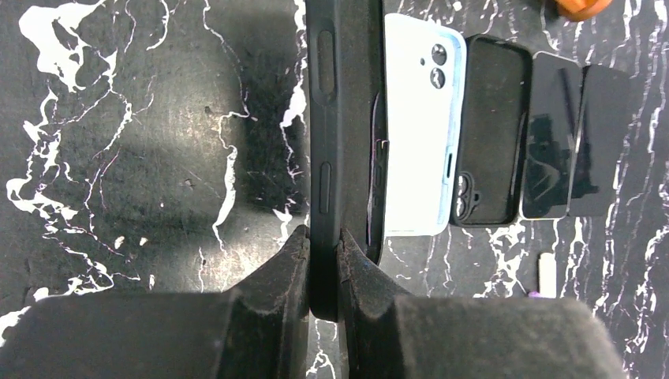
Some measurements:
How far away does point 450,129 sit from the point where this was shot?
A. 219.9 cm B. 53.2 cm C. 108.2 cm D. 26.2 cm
D

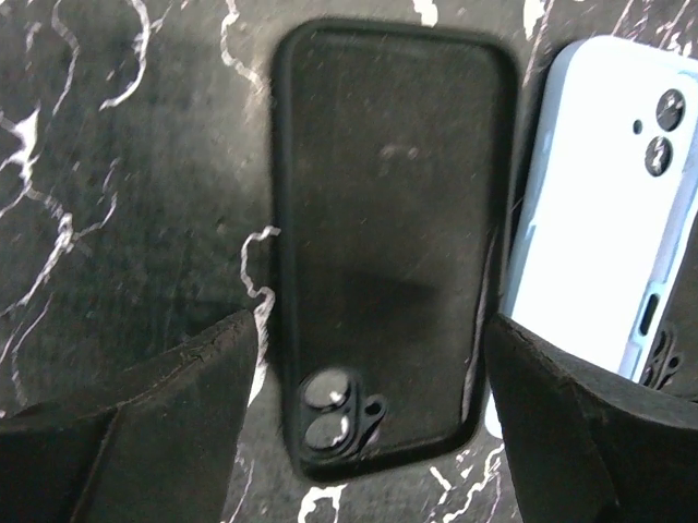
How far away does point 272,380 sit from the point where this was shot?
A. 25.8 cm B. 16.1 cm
B

